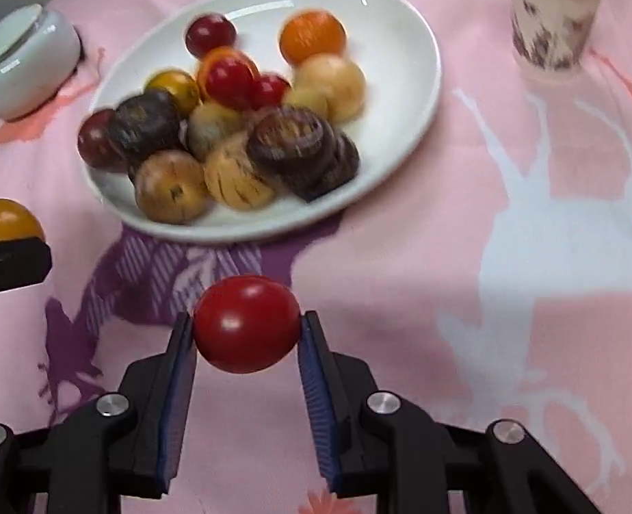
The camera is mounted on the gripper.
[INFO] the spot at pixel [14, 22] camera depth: 12.0 inches
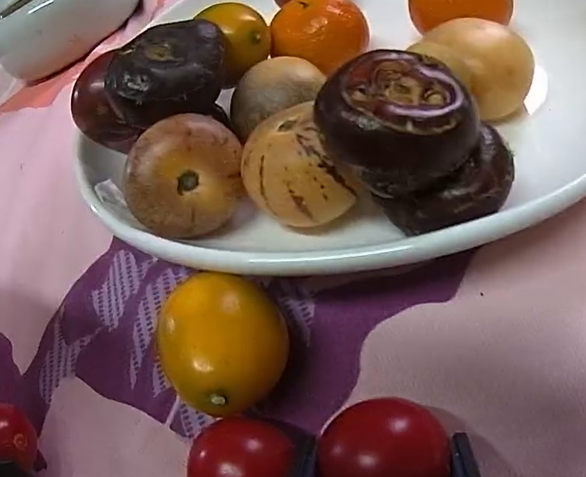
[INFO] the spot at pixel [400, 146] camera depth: 4.3 inches
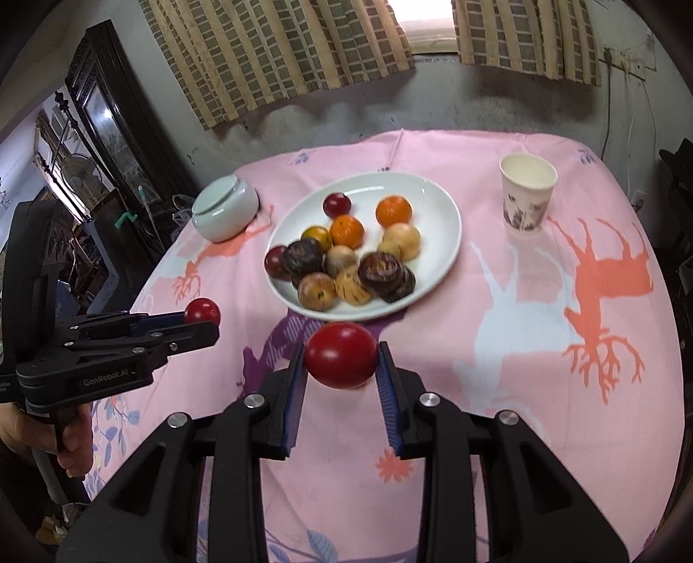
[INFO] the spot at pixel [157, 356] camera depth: 4.6 inches
